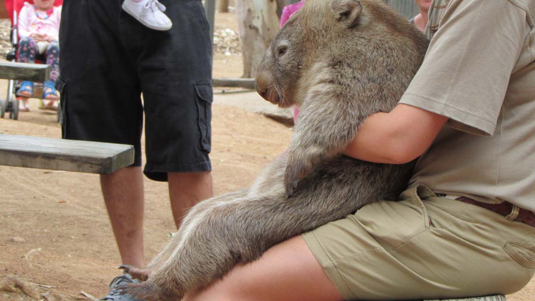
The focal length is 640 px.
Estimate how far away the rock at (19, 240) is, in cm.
440.6
